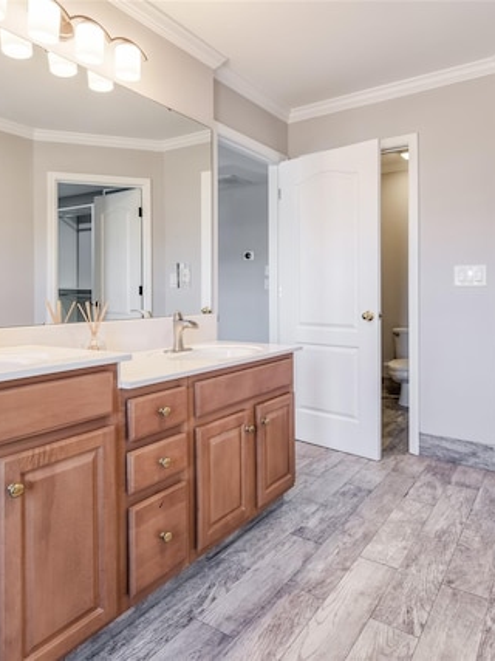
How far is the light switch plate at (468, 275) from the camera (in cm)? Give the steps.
Edge pixels: (453, 275), (486, 275)
Real size ~ 19.5 cm
Size in pixels = 486 - 453 = 33 px
Focal length ~ 470 px
Distance = focal length * real size / size in pixels = 470 * 19.5 / 33 = 277.7 cm
